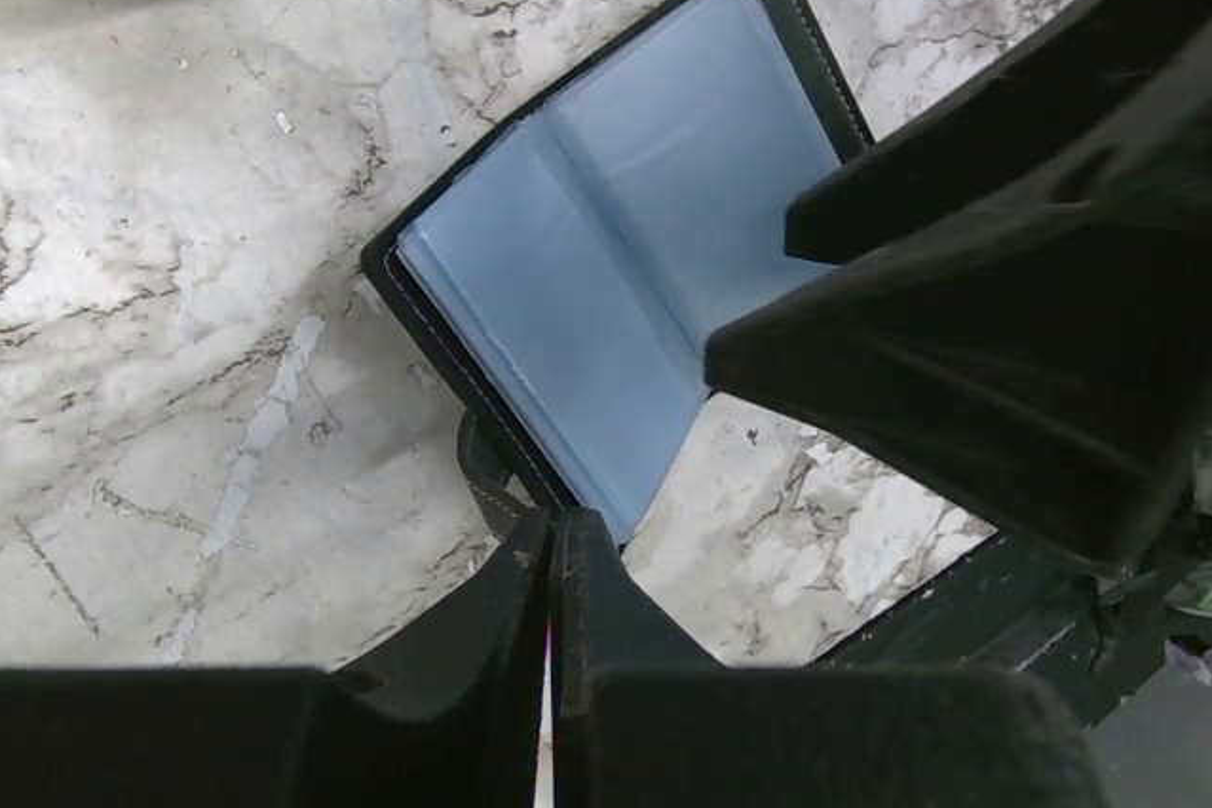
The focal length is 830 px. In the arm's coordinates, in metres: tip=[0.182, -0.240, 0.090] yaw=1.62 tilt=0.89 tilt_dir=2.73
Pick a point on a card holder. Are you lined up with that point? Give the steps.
Card holder: pixel (586, 246)
Spot straight below the gripper: (417, 462)
Offset right in the image: about 0.040 m
Offset up in the image: about 0.058 m
Image right, in the arm's axes = (cos(yaw), sin(yaw)) = (cos(1.62), sin(1.62)) = (-0.049, 0.999)
Image up, in the arm's axes = (-sin(yaw), cos(yaw)) = (-0.999, -0.049)
Move = offset right * image right + offset up * image up = 0.040 * (-0.049, 0.999) + 0.058 * (-0.999, -0.049) = (-0.060, 0.037) m
New position = tip + move = (0.182, -0.240) + (-0.060, 0.037) = (0.122, -0.203) m
Length of the move = sqrt((-0.060)^2 + 0.037^2) = 0.070 m
Lined up (within 0.02 m)? 0.070 >= 0.02, so no
